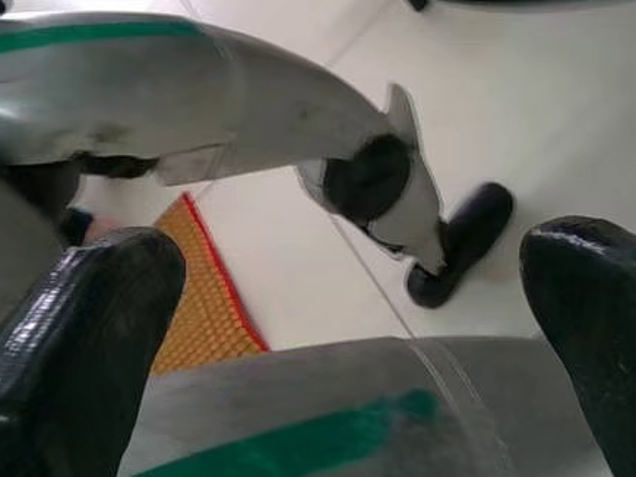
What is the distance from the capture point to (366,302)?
80.8cm

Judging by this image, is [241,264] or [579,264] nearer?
[579,264]

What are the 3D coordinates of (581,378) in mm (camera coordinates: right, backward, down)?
(39, -91, 21)

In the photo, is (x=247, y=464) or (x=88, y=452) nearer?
(x=88, y=452)

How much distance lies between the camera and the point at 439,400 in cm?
21.3

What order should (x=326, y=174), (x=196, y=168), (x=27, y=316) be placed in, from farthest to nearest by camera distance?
(x=326, y=174)
(x=196, y=168)
(x=27, y=316)

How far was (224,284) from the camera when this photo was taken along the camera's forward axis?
91.0 cm

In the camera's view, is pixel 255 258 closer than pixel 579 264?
No

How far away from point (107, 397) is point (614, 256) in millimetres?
69

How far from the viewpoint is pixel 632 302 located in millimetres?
75

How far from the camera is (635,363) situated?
0.076m

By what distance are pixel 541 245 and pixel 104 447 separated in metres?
0.072

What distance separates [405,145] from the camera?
0.475 metres

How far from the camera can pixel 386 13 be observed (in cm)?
86.4

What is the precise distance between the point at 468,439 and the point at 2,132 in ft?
0.703

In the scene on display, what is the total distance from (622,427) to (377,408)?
12.3cm

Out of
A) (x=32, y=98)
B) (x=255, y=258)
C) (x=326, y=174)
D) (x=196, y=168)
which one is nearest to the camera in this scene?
(x=32, y=98)

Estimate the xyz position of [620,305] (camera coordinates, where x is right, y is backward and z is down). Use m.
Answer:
(0.039, -0.078, 0.008)

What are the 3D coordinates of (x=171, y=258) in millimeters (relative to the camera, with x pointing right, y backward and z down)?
(-25, -101, 3)

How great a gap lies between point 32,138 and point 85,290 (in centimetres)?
19.5

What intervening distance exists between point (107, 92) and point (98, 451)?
0.213 meters

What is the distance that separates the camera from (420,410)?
0.675 feet

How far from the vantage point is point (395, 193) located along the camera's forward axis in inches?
19.11
